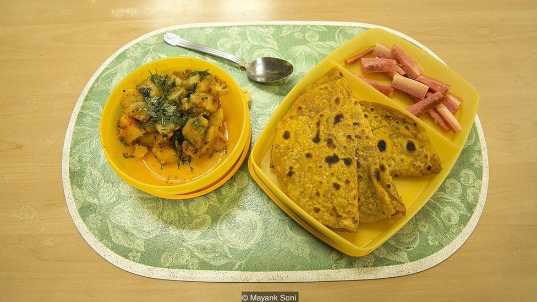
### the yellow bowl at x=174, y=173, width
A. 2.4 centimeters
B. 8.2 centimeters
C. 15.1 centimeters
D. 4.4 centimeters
C

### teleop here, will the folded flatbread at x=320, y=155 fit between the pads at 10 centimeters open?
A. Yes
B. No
A

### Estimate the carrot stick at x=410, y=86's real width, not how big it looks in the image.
1.5 centimeters.

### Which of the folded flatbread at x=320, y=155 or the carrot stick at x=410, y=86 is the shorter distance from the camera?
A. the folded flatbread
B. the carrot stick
A

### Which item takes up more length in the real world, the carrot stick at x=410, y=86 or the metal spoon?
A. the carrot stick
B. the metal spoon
B

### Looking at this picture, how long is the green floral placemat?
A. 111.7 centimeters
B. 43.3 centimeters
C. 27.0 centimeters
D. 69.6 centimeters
B

